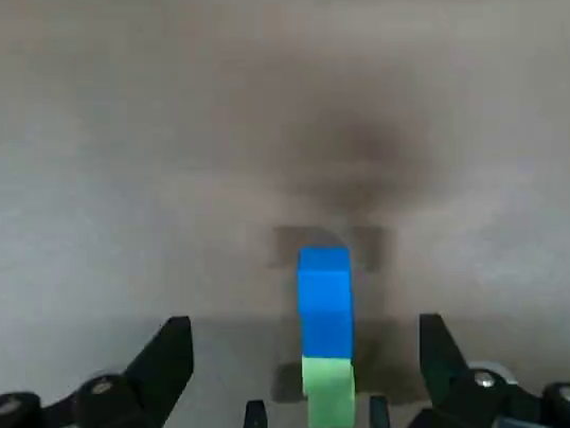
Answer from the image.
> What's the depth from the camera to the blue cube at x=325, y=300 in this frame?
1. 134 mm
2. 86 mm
1. 134 mm
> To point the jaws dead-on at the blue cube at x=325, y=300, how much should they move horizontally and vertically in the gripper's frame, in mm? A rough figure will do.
7 mm to the right and 16 mm up
